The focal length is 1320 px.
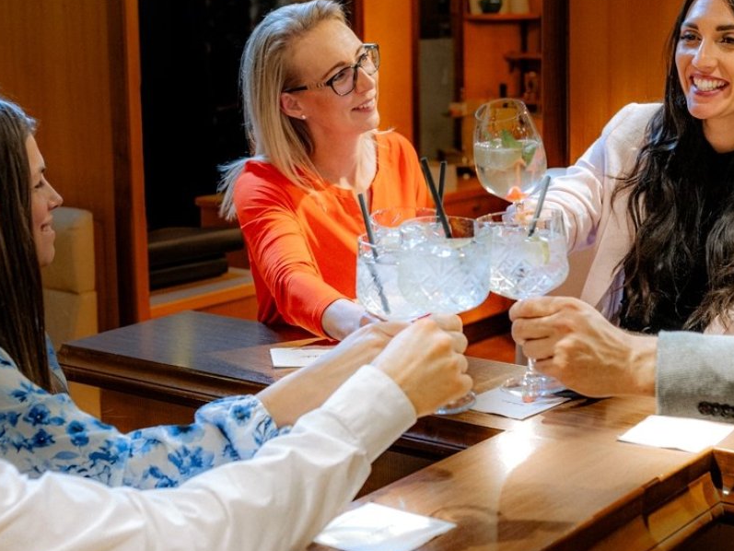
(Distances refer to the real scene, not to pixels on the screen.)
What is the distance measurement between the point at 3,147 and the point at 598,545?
0.94 metres

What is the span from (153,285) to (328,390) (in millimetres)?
4089

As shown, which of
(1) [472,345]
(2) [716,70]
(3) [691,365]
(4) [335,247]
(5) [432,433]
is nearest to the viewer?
(3) [691,365]

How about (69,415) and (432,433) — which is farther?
(432,433)

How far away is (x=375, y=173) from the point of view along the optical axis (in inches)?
124

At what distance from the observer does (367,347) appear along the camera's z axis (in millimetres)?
1876

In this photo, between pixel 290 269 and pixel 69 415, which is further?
pixel 290 269

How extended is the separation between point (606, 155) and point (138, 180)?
104 inches

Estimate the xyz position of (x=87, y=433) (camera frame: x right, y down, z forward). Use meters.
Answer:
(-0.35, 0.20, 1.67)

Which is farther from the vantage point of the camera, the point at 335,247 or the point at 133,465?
the point at 335,247

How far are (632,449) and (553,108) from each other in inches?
90.6

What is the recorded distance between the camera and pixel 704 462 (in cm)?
173

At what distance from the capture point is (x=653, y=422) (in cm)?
188

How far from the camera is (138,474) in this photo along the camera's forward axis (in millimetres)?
1695

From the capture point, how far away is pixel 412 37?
782 centimetres

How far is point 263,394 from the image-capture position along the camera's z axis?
6.12 ft

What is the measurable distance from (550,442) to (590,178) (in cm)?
113

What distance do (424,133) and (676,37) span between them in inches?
273

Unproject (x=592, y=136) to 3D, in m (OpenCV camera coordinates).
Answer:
(0.67, -0.41, 3.86)

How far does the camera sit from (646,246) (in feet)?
8.74

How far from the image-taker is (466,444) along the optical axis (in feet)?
6.47

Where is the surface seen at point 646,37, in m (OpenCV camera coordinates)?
(0.81, -0.69, 3.74)

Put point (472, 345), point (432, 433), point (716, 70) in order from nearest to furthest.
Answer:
point (432, 433) → point (716, 70) → point (472, 345)
